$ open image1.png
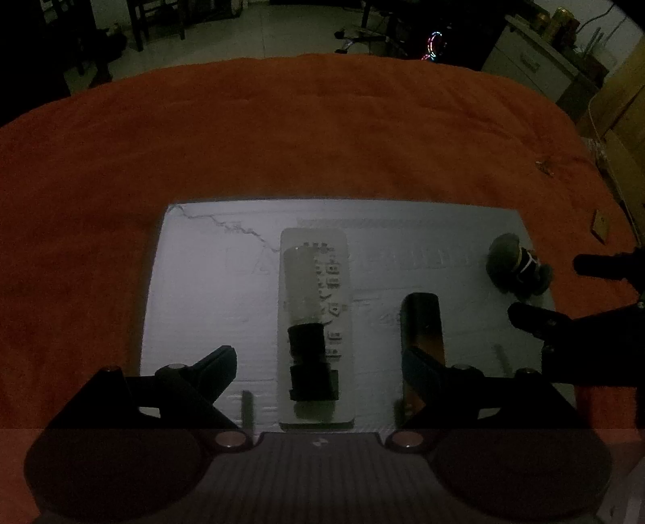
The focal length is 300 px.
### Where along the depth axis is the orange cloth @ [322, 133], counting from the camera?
About 0.324m

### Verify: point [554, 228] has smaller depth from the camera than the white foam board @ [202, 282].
No

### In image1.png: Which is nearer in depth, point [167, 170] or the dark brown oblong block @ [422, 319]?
The dark brown oblong block @ [422, 319]

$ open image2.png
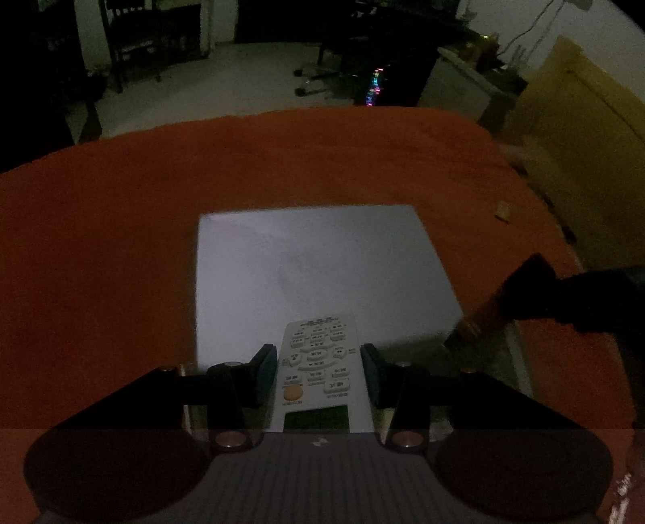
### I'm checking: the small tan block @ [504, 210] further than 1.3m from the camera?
No

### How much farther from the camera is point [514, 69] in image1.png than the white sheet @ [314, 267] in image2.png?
0.249m

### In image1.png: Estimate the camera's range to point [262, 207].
About 0.239m

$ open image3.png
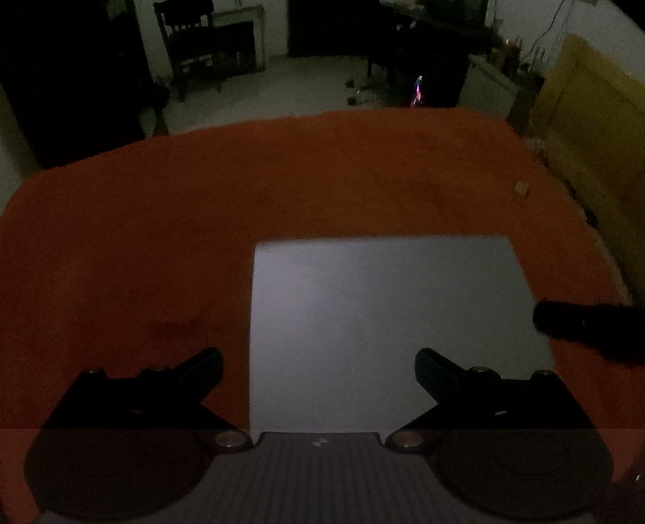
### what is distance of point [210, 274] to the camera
About 0.514m

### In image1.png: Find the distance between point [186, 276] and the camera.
About 0.208m

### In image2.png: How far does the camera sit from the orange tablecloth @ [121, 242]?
About 0.414m

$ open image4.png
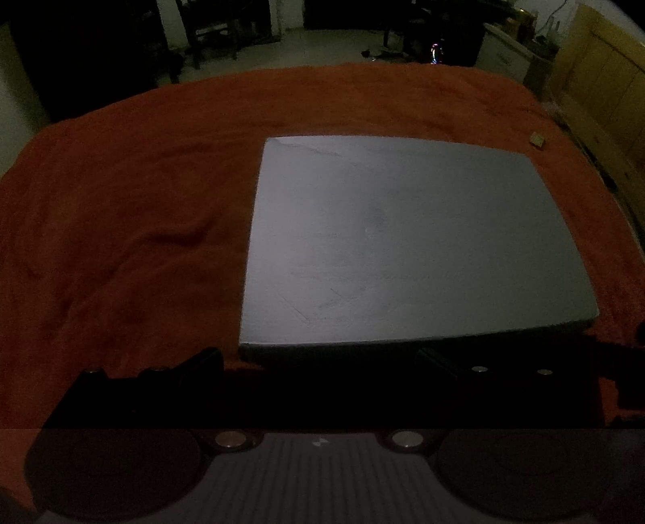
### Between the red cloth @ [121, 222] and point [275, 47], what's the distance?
About 2.499m

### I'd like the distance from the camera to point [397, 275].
About 0.264m

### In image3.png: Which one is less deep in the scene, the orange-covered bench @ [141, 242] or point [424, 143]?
The orange-covered bench @ [141, 242]

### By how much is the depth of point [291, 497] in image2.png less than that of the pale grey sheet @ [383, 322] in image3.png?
0.299m

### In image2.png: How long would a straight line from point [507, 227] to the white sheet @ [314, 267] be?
About 0.486m

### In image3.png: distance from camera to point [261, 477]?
About 0.048m

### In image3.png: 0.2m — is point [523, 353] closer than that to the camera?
No

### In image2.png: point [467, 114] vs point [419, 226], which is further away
Point [467, 114]

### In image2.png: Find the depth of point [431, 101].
About 1.065m

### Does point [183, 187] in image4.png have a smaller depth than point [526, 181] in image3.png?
Yes

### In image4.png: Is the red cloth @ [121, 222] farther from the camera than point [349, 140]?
Yes

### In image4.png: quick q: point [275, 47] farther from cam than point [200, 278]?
Yes

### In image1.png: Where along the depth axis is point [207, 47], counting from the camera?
About 1.320m

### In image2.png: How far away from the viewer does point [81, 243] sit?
About 0.399m

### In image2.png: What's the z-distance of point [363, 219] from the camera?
About 0.466m

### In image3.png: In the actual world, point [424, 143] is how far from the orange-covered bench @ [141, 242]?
About 0.767m

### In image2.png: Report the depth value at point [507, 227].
About 0.584m

